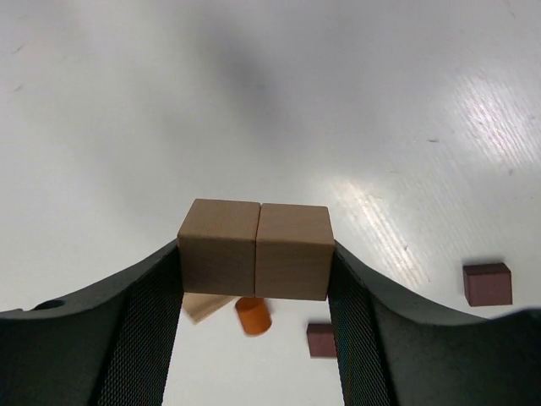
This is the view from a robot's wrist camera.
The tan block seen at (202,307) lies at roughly 288 mm from the camera.
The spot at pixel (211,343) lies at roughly 360 mm from the camera.
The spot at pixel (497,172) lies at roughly 235 mm from the camera.
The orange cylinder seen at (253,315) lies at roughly 302 mm from the camera.
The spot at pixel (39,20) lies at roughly 284 mm from the camera.
